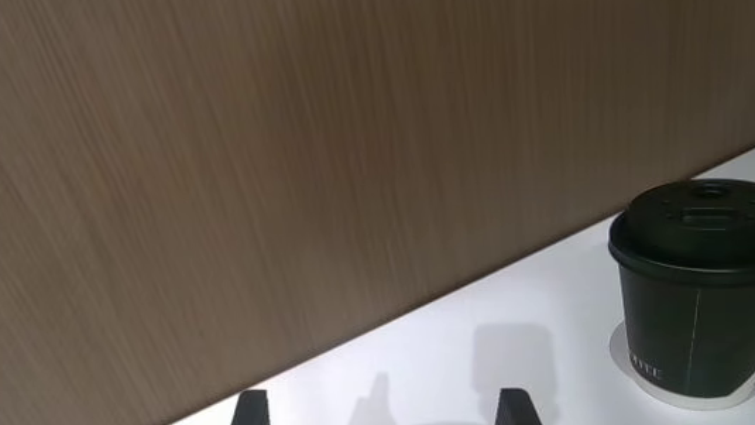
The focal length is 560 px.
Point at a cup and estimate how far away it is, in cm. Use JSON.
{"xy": [706, 298], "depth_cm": 25.6}
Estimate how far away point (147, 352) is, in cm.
36.7
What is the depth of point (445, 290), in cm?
46.4
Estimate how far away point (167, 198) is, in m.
0.334
